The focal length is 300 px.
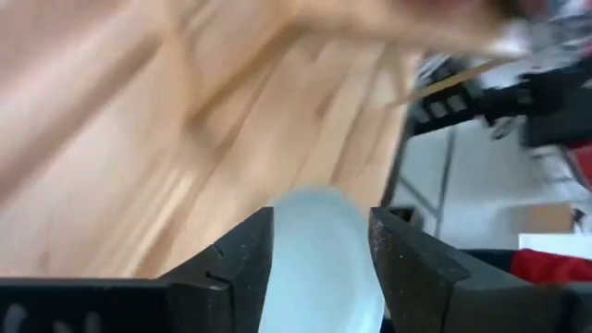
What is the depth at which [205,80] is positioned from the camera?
29.9cm

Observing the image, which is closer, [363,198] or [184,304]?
[184,304]

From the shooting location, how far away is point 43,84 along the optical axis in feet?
0.705

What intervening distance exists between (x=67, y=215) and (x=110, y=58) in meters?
0.129

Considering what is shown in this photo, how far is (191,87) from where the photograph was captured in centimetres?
28.7

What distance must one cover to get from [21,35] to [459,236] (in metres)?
2.141

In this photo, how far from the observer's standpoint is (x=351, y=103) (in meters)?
0.441

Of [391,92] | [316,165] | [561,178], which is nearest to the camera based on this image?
[316,165]

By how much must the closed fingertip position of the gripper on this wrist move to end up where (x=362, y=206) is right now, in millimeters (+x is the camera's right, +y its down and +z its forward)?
(77, 33, 299)

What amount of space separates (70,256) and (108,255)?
0.023m

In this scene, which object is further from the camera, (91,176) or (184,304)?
(91,176)

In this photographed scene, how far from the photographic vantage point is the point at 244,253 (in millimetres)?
68

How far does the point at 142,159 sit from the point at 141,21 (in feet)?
0.423

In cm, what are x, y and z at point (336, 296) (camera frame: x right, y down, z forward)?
(4.3, 14.2, 33.3)

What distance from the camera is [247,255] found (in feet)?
0.219

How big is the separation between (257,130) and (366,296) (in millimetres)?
226

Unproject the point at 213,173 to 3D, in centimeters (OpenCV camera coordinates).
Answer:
(-8.0, 0.4, 28.3)

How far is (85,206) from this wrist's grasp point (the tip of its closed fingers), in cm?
19.6

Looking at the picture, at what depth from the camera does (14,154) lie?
0.198m

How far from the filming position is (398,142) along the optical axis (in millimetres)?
501

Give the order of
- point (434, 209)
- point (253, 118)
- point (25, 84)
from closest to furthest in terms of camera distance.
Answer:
point (25, 84) < point (253, 118) < point (434, 209)

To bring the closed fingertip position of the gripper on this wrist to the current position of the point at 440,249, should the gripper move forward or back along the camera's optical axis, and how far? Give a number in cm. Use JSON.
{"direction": "back", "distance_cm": 3.7}

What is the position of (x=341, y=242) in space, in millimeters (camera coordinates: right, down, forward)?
(51, 86, 350)

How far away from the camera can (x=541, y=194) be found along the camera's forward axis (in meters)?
2.899

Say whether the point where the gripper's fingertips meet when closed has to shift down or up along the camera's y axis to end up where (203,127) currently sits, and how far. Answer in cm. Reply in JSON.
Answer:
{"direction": "up", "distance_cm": 5.9}

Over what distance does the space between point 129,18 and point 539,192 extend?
3.662 meters
